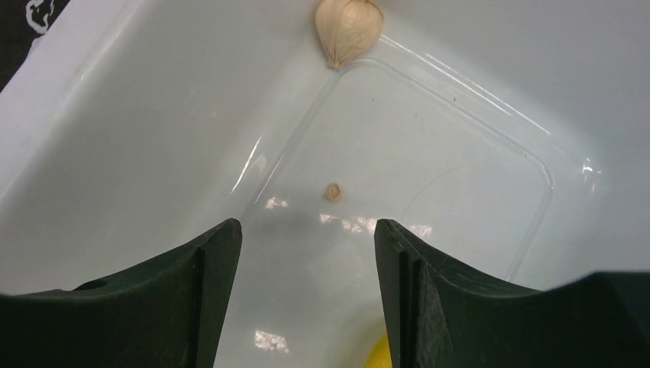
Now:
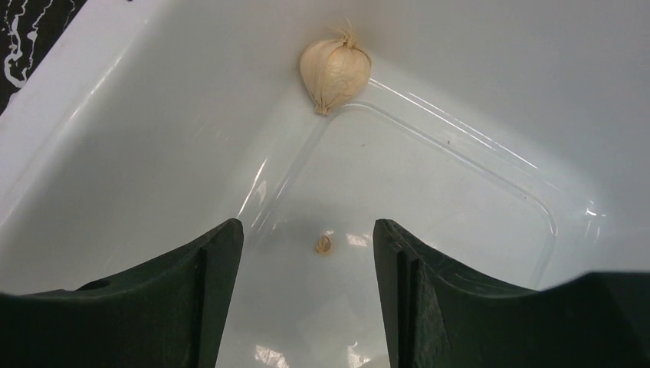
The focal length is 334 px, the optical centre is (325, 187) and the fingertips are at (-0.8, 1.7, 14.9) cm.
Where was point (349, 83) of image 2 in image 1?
[362, 35]
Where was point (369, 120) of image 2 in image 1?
[379, 76]
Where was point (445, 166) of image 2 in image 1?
[450, 122]
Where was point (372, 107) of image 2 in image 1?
[382, 63]
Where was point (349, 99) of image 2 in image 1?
[360, 53]
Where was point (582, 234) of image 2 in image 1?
[578, 188]
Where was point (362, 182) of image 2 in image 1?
[370, 137]
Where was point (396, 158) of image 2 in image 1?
[403, 113]
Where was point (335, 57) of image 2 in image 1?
[350, 7]
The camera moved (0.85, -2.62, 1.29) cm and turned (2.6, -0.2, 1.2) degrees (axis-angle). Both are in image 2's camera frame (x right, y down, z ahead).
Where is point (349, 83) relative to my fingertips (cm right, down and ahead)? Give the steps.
In image 1: (362, 35)
Lens distortion: small
With the camera's turn undone = (362, 35) rotated by (-2.6, 0.2, -1.2) degrees = (359, 52)
Shift in y = 52 - 83 = -31 px
Pixels from centre = 52 - 187 = -135 px
Depth = (focal length * move down - pixels from centre * move ahead) / shift = (334 * (-2.62) - (-135) * 1.29) / (-31) = (-875.08 - (-174.15)) / (-31) = -700.93 / (-31) = 22.6 cm
Right of the camera = (x - centre x) * depth / focal length = (349 - 325) * 22.6 / 334 = 1.6 cm
Down from the camera = (y - centre y) * depth / focal length = (83 - 187) * 22.6 / 334 = -7.0 cm
Offset = (right, down, depth) - fingertips = (1.6, -7.0, 22.6) - (-0.8, 1.7, 14.9) = (2.4, -8.7, 7.7) cm
Between the fingers? no
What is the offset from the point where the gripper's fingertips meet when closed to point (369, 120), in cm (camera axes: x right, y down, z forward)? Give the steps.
In image 1: (379, 76)
Lens distortion: small
With the camera's turn undone = (379, 76) rotated by (-2.6, 0.2, -1.2) degrees = (377, 91)
Shift in y = 91 - 120 = -29 px
Pixels from centre = 91 - 187 = -96 px
Depth = (focal length * move down - pixels from centre * move ahead) / shift = (334 * (-2.62) - (-96) * 1.29) / (-29) = (-875.08 - (-123.84)) / (-29) = -751.24 / (-29) = 25.9 cm
Right of the camera = (x - centre x) * depth / focal length = (369 - 325) * 25.9 / 334 = 3.4 cm
Down from the camera = (y - centre y) * depth / focal length = (120 - 187) * 25.9 / 334 = -5.2 cm
Offset = (right, down, depth) - fingertips = (3.4, -5.2, 25.9) - (-0.8, 1.7, 14.9) = (4.2, -6.9, 11.0) cm
Between the fingers? no
